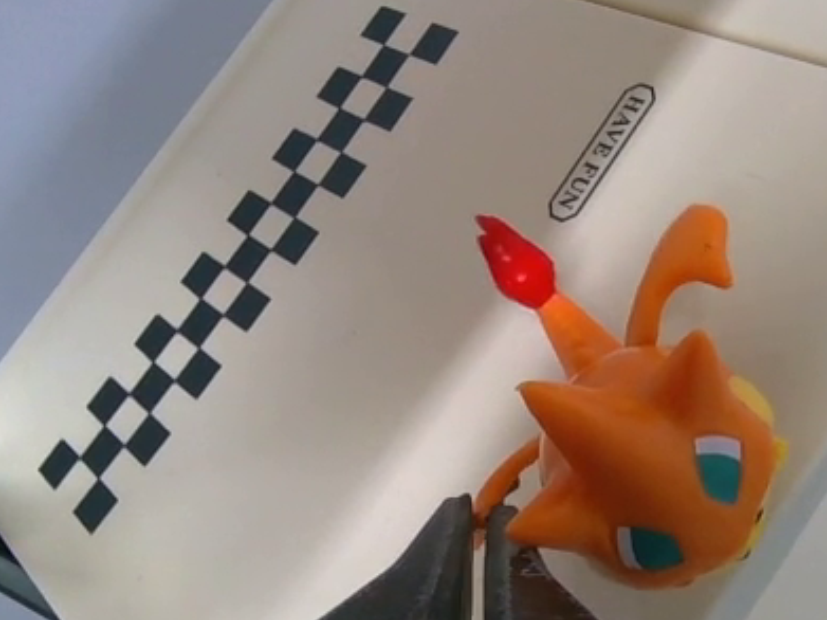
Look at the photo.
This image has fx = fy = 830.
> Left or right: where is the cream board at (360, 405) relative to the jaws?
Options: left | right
left
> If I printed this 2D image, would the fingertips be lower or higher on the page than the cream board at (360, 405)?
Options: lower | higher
lower
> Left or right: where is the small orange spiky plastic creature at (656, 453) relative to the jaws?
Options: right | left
right
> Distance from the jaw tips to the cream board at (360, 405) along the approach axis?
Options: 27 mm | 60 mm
60 mm
